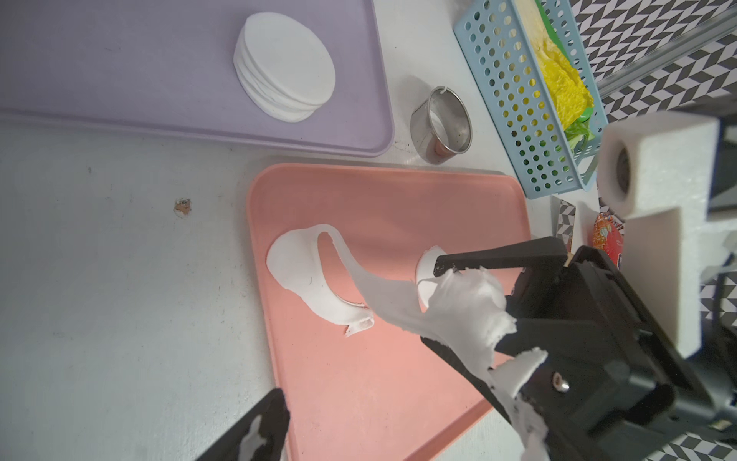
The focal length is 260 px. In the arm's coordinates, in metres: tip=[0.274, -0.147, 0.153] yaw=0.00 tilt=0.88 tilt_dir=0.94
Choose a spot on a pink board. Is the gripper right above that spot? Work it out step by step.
Pink board: pixel (380, 402)
Spot straight below the gripper: (282, 339)
Gap right in the image ≈ 0.095 m
Gap up in the image ≈ -0.062 m
Image right, in the arm's axes = (cos(yaw), sin(yaw)) = (cos(0.00), sin(0.00)) = (1.000, 0.000)
Image up, in the arm's axes = (-sin(yaw), cos(yaw)) = (0.000, 1.000)
Move = gap right · image right + gap up · image up = 0.095 · (1.000, 0.000) + (-0.062) · (0.000, 1.000) = (0.095, -0.062) m
Target = tip + move = (0.274, -0.147) + (0.095, -0.062) = (0.369, -0.209) m
Distance to move = √(0.095² + (-0.062)²) = 0.113 m
Lined up (within 0.02 m)? 0.113 ≥ 0.02, so no
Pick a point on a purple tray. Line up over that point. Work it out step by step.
Purple tray: pixel (129, 64)
Spot straight below the gripper: (282, 339)
Gap right in the image ≈ -0.114 m
Gap up in the image ≈ 0.175 m
Image right, in the arm's axes = (cos(yaw), sin(yaw)) = (cos(0.00), sin(0.00)) = (1.000, 0.000)
Image up, in the arm's axes = (-sin(yaw), cos(yaw)) = (0.000, 1.000)
Move = gap right · image right + gap up · image up = -0.114 · (1.000, 0.000) + 0.175 · (0.000, 1.000) = (-0.114, 0.175) m
Target = tip + move = (0.274, -0.147) + (-0.114, 0.175) = (0.160, 0.028) m
Distance to move = √((-0.114)² + 0.175²) = 0.209 m
Lined up before moving (within 0.02 m)? 0.209 ≥ 0.02, so no
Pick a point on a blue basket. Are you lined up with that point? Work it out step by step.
Blue basket: pixel (489, 31)
Spot straight below the gripper: (282, 339)
Gap right in the image ≈ 0.228 m
Gap up in the image ≈ 0.366 m
Image right, in the arm's axes = (cos(yaw), sin(yaw)) = (cos(0.00), sin(0.00)) = (1.000, 0.000)
Image up, in the arm's axes = (-sin(yaw), cos(yaw)) = (0.000, 1.000)
Move = gap right · image right + gap up · image up = 0.228 · (1.000, 0.000) + 0.366 · (0.000, 1.000) = (0.228, 0.366) m
Target = tip + move = (0.274, -0.147) + (0.228, 0.366) = (0.502, 0.219) m
Distance to move = √(0.228² + 0.366²) = 0.431 m
Lined up (within 0.02 m)? 0.431 ≥ 0.02, so no
